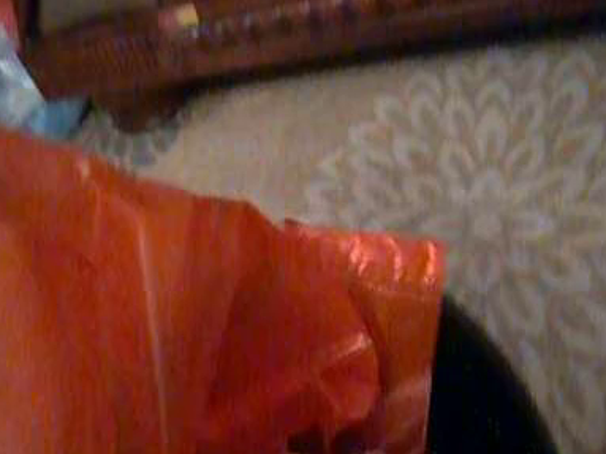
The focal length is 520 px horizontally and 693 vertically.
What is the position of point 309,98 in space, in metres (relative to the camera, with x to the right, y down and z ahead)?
(0.009, -0.137, 0.755)

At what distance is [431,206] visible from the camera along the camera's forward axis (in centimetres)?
58.8

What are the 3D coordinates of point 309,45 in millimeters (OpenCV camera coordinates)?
(7, -170, 660)

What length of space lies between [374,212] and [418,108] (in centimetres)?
13.8

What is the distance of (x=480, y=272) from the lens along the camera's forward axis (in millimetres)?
524

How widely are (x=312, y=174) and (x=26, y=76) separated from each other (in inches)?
19.93

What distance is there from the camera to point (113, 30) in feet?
2.350

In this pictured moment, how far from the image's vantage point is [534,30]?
67.7 cm

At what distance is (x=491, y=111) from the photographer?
0.633 m

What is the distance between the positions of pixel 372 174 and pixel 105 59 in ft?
1.328

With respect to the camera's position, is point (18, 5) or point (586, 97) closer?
point (586, 97)

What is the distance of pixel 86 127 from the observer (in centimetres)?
92.4

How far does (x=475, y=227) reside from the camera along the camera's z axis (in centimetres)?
55.4

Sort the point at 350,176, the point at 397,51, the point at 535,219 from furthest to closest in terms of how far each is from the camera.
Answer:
1. the point at 397,51
2. the point at 350,176
3. the point at 535,219

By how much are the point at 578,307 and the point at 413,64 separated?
13.66 inches

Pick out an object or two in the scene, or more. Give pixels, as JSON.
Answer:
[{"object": "trash bin", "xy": [507, 423]}, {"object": "garbage bag", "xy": [15, 361]}]

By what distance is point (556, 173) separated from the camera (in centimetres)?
55.8

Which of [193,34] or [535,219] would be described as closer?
[535,219]
